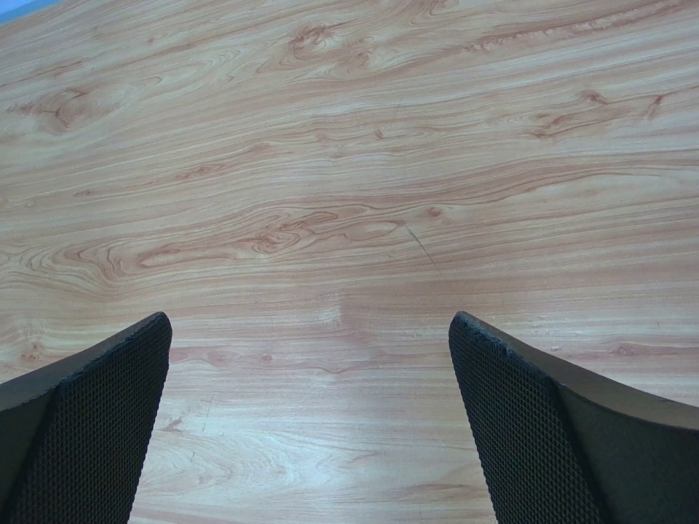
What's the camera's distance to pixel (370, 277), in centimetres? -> 38.1 cm.
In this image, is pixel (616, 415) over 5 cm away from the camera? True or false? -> True.
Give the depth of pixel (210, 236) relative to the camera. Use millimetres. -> 430 mm.
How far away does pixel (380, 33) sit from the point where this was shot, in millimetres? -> 414 mm.
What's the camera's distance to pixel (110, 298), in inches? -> 17.8 in.
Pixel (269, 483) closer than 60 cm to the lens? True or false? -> True.
